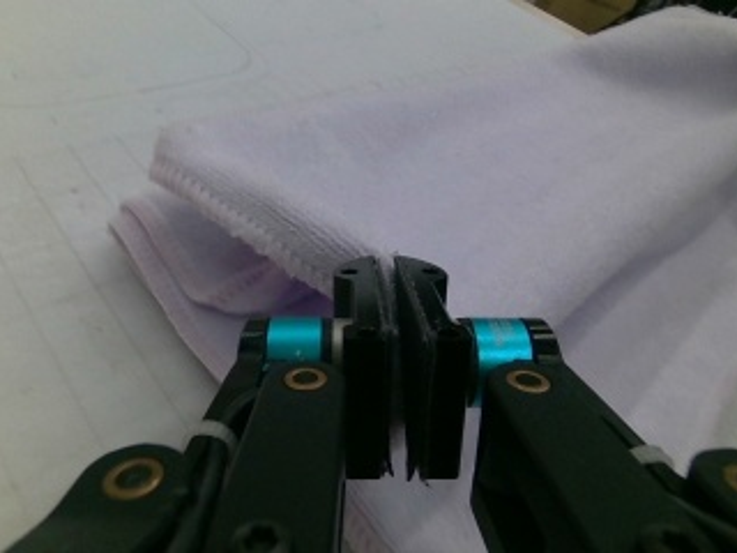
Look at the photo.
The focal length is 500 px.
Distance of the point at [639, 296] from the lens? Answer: ~226mm
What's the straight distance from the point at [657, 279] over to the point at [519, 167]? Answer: ~88mm
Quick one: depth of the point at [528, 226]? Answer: ~188mm
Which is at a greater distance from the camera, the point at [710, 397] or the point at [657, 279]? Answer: The point at [657, 279]
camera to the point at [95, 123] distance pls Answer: ~206mm
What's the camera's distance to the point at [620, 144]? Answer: ~245mm
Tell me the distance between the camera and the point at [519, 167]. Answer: ~216mm
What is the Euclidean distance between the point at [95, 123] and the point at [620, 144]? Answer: ~240mm
